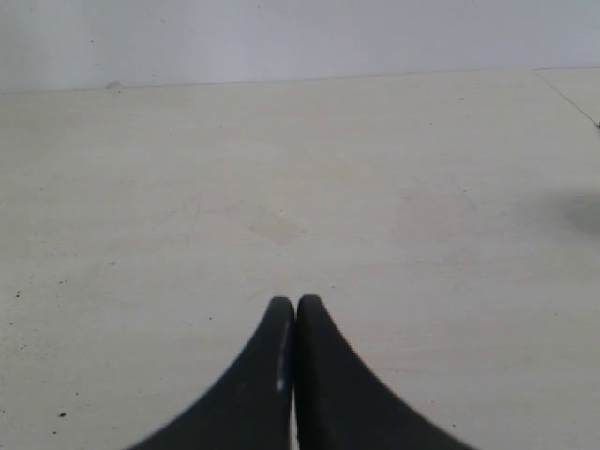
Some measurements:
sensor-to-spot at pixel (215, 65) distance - 65.0 centimetres
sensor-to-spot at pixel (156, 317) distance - 33.7 centimetres
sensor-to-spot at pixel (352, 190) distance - 45.5 centimetres
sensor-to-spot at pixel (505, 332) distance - 31.8 centimetres
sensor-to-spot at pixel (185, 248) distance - 39.5 centimetres
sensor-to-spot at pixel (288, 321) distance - 10.1 centimetres
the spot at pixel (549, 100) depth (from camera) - 60.2 centimetres
